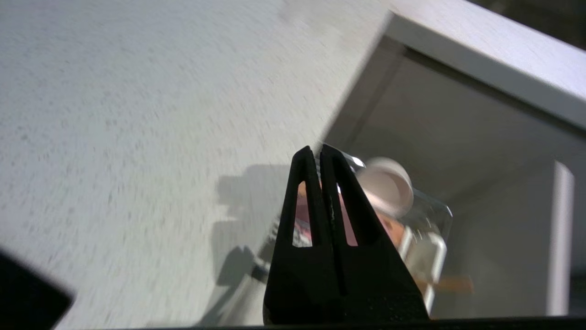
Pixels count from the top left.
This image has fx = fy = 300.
Distance from the spot at [448, 308] to the spot at [316, 143]? I need it in centimetres. Number only. 44.4
Range to the spot at [16, 277]? I need it in centimetres. Number only. 22.6
Please identify which of the spot at [274, 215] and the spot at [506, 306] is nearest the camera. spot at [274, 215]
Looking at this photo, what's the depth of the spot at [316, 143]? I need it in centimetres. Number only. 30.6
Find the distance between the spot at [506, 306] and the spot at [274, 215]. I need it in centimetres. Number only. 39.1
Find the distance between the spot at [462, 294] and the camera. I need it in centimetres. Number only. 52.6
